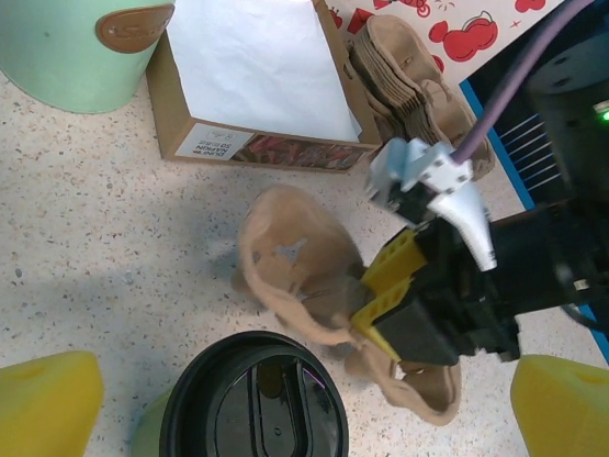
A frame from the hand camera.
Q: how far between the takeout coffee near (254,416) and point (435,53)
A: About 0.495 metres.
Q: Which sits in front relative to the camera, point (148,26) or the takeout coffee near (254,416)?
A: The takeout coffee near (254,416).
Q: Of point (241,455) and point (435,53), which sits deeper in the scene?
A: Point (435,53).
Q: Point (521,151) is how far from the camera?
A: About 0.767 metres.
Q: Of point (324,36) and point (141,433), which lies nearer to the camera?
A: Point (141,433).
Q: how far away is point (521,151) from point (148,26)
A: About 0.697 metres.
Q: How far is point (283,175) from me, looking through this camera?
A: About 0.418 metres.
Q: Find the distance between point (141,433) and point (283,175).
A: About 0.256 metres.
